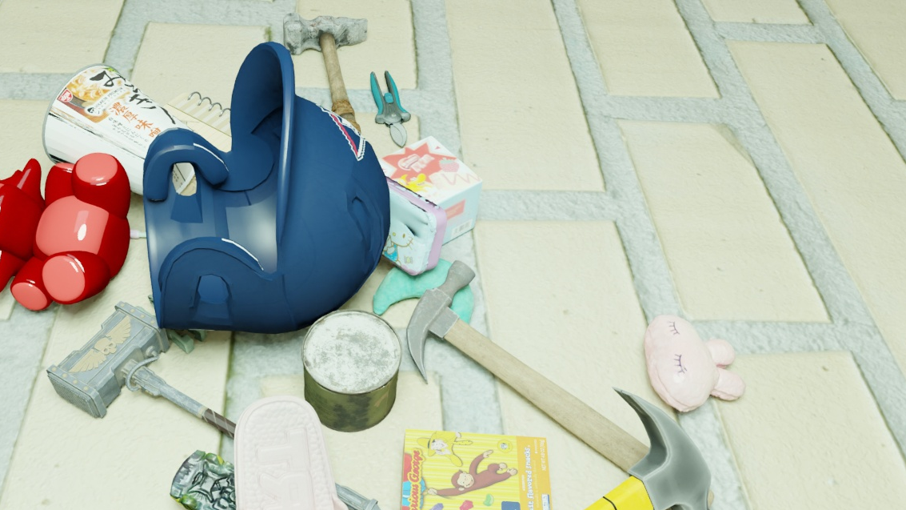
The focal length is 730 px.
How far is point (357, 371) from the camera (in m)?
0.646
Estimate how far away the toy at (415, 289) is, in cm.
77.8
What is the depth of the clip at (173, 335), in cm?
73.0
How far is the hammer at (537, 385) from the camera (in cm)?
70.4
